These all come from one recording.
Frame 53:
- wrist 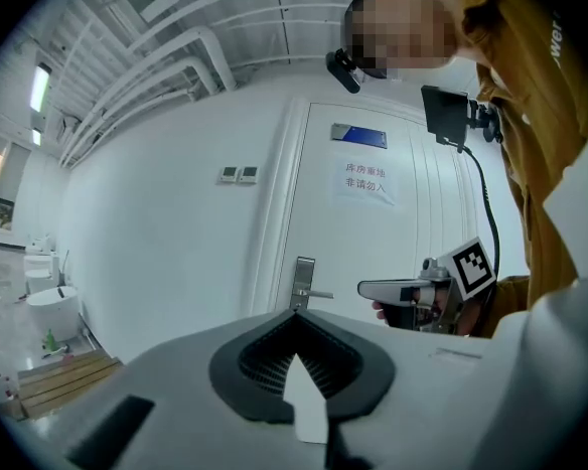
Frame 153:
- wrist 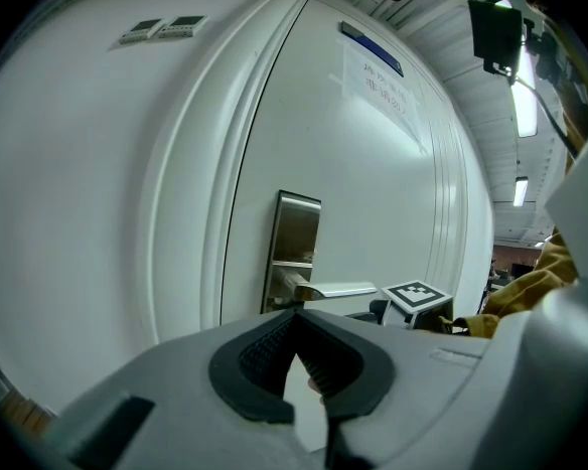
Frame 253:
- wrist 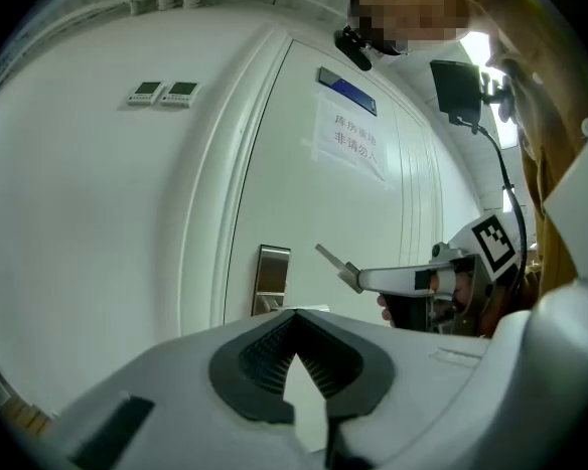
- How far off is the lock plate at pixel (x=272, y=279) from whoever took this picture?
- Approximately 33.3 cm.
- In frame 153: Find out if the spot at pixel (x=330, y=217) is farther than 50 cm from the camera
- No.
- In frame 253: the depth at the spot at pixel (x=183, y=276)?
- Approximately 24.9 cm.
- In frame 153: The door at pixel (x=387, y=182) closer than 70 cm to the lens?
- Yes.
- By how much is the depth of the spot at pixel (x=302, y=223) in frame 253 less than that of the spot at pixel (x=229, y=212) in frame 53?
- 29.8 cm.
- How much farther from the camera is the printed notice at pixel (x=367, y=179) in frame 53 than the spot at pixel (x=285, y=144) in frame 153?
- 42.2 cm.
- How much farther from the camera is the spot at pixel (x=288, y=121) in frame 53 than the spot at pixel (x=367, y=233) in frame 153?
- 41.4 cm.
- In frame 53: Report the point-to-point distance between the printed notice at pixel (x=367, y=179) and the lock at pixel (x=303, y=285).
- Approximately 54.8 cm.
